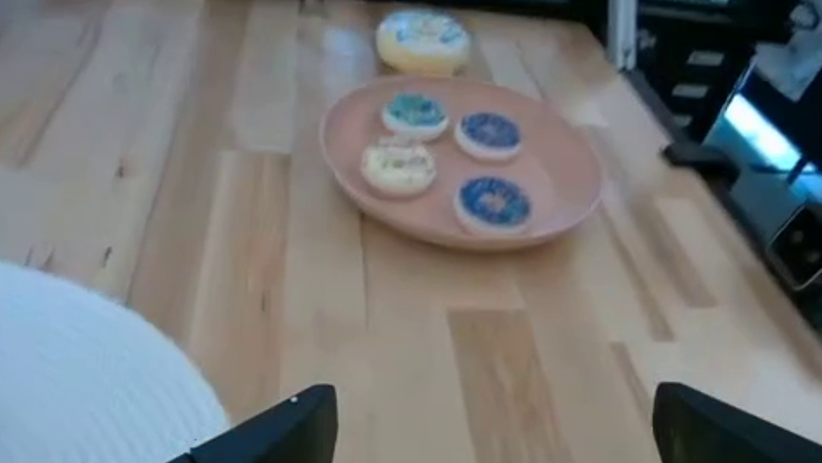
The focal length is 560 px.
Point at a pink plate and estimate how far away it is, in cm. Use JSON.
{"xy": [555, 170], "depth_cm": 40.5}
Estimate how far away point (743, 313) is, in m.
0.348
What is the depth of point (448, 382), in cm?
27.6
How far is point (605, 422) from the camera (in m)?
0.275
